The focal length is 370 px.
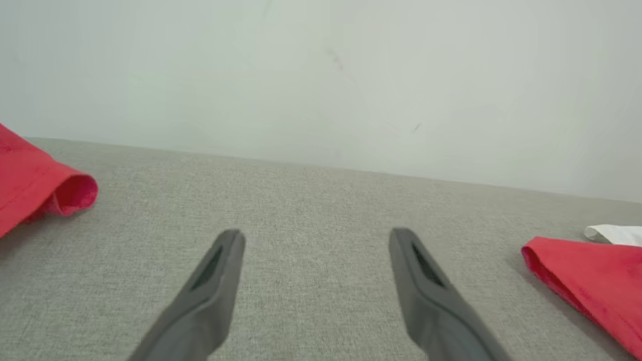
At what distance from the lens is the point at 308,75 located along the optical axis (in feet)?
1.692

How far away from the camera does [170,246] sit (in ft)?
0.711

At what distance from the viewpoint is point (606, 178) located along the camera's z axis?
28.93 inches

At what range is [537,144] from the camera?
25.89 inches

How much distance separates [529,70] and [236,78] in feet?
1.469

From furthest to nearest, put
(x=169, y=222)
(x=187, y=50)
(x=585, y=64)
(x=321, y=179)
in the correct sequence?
(x=585, y=64) > (x=187, y=50) > (x=321, y=179) > (x=169, y=222)

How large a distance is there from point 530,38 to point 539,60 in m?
0.042

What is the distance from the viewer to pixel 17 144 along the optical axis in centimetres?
20.4

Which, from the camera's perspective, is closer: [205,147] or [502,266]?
[502,266]

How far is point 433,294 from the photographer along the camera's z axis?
0.077m

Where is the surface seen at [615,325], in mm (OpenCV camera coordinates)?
(178, 88, 220)

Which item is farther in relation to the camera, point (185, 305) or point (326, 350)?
point (326, 350)

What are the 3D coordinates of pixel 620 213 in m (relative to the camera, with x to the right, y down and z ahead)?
(0.370, 0.041, 0.456)

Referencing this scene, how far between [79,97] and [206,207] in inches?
13.65

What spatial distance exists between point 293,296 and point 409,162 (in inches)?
18.33

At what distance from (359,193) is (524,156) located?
470 millimetres

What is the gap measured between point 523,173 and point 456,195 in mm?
384

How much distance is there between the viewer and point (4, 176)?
18.7 cm

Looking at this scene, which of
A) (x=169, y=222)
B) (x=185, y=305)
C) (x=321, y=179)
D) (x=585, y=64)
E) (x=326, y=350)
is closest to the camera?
(x=185, y=305)

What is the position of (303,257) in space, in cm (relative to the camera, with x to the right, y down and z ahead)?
(-1.1, 4.9, 23.3)

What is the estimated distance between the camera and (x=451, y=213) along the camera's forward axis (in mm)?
337

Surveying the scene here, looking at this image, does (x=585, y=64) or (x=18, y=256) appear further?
(x=585, y=64)

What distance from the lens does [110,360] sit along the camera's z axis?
151mm
